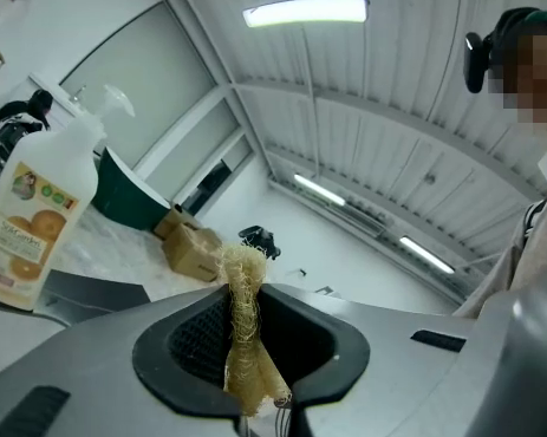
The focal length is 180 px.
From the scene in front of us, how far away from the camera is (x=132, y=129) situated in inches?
73.48

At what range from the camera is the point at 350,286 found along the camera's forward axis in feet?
13.32

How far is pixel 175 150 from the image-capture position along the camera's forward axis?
2.62 meters

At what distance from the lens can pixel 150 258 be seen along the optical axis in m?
1.83

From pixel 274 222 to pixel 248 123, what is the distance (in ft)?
8.74

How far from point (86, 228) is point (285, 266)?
4075 mm

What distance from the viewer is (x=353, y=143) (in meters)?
2.47

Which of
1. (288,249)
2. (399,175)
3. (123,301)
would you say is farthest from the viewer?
(288,249)

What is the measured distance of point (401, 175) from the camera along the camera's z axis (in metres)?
2.34

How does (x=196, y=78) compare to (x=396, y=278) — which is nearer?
(x=196, y=78)

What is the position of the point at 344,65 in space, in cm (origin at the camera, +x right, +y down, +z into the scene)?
(81.3, -156.4, 146.7)

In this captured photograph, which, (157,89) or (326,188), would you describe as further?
(326,188)

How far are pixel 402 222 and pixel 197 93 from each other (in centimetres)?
411.9

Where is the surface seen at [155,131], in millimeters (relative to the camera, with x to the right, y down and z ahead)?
(-1787, -1318, 2169)

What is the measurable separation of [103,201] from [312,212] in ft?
14.64

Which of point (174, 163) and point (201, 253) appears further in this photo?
point (174, 163)

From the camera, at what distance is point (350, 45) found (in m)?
1.22

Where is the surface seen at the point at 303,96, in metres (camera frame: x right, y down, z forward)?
(0.418, -1.518, 1.964)

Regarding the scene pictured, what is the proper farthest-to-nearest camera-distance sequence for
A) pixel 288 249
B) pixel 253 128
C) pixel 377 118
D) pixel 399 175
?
pixel 288 249 > pixel 253 128 > pixel 399 175 > pixel 377 118

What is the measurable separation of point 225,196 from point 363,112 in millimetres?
3227

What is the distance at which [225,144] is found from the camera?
333.8 cm

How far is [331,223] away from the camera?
4.61 metres

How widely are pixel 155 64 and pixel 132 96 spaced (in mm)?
557
